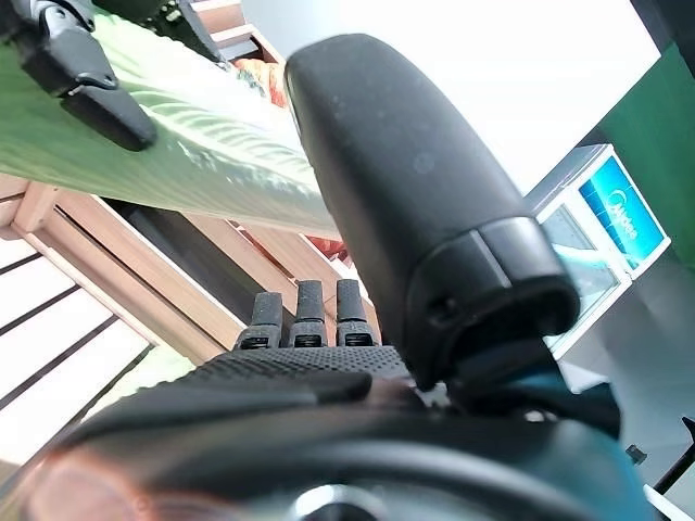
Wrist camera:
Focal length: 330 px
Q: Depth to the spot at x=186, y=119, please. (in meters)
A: 0.190 m.
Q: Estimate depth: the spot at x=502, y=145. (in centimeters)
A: 123.1 cm.
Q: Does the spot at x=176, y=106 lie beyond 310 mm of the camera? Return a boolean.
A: False
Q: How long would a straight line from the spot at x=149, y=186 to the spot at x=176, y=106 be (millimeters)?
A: 49 mm.
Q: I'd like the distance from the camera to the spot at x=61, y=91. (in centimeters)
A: 15.5 cm.
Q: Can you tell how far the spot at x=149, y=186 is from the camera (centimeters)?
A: 19.6 cm.
